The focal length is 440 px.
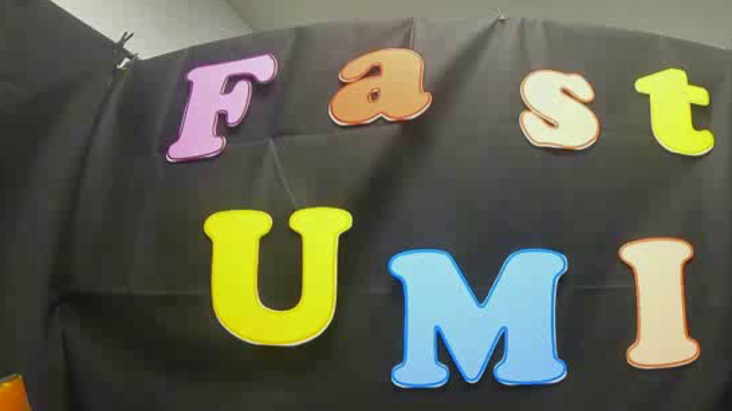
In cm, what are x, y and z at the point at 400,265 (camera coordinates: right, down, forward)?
(6.4, 12.9, 80.9)

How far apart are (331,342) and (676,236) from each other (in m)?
0.74

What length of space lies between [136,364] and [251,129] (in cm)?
67.6

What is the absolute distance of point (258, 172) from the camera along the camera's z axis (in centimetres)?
94.8

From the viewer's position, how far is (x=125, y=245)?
97.7 centimetres

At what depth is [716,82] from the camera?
2.649ft

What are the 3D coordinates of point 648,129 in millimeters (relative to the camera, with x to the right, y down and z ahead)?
(597, -226, 798)

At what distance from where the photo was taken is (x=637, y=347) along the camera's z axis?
0.65 meters

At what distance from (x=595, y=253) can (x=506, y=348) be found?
0.900 ft

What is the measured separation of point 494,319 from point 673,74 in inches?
32.36

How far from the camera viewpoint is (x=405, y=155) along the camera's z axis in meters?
0.88

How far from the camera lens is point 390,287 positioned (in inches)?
31.50

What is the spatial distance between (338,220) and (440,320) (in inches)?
11.82

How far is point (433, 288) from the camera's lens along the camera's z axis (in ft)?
2.57

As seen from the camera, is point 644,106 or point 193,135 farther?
point 193,135

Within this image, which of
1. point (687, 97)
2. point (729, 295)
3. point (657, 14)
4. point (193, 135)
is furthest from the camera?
point (657, 14)

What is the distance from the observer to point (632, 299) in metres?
0.69

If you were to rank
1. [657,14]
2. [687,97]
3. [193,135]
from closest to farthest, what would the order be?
[687,97]
[193,135]
[657,14]

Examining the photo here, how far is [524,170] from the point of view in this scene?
2.688 ft

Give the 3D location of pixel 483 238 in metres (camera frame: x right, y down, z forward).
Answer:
(0.221, 0.070, 0.791)

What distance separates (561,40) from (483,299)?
2.414 feet

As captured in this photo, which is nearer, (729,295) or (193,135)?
(729,295)
